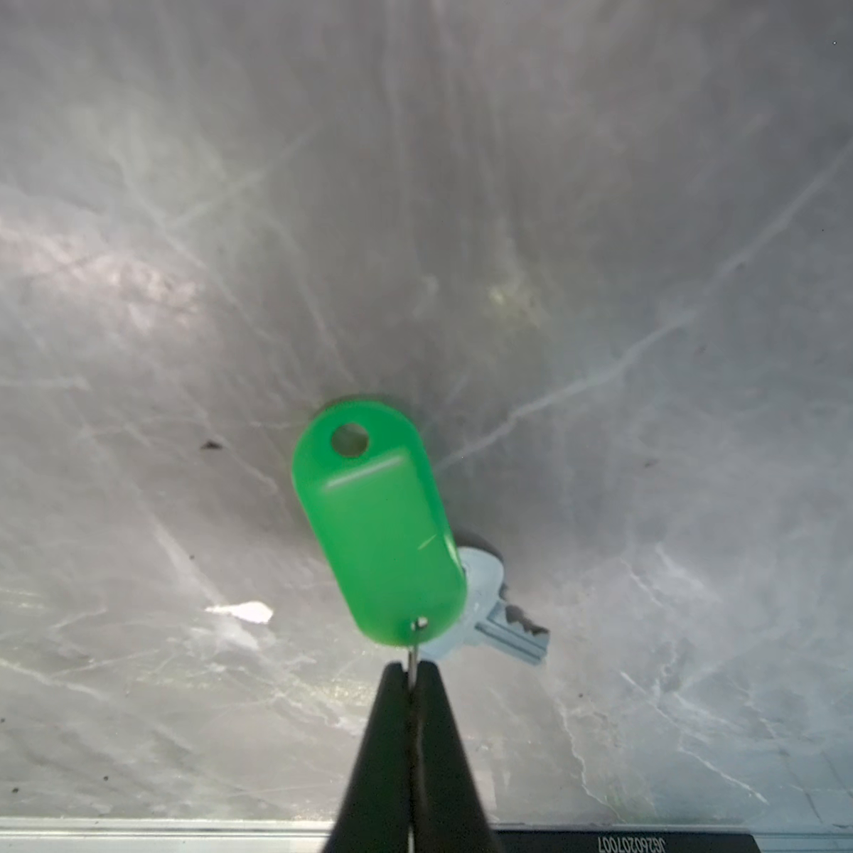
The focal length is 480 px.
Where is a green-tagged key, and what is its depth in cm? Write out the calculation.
Position in the image: (358, 469)
Edge pixels: (322, 548), (439, 497)
Size in the image = √((439 − 322)² + (548 − 497)²) = 128 px
Physical size ≈ 2.2 cm
Distance = focal length × physical size ÷ size in the image = 480 × 2.2 ÷ 128 = 8.2 cm
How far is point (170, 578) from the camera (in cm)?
9.5
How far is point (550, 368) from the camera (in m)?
0.077
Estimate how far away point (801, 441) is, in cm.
9.3
